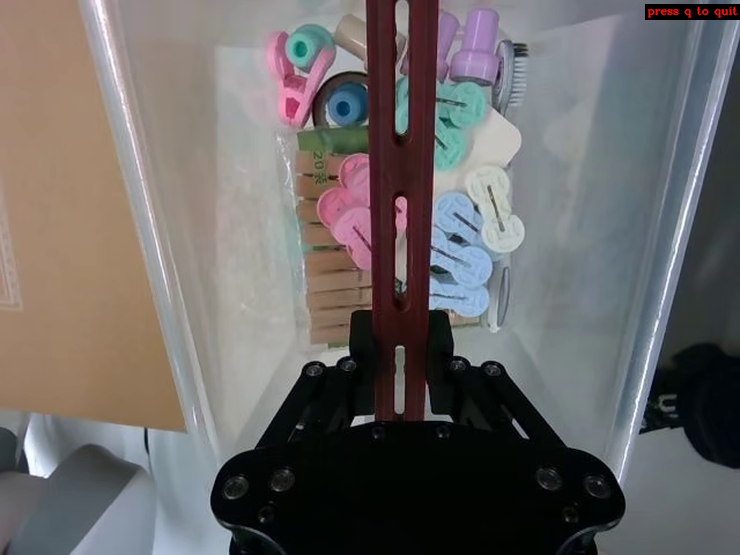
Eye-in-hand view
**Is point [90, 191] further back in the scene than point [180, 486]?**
No.

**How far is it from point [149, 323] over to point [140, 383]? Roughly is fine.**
8 cm.

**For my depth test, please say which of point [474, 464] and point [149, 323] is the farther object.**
Point [149, 323].

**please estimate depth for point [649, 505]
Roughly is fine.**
113 cm.

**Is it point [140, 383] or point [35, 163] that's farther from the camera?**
Point [140, 383].

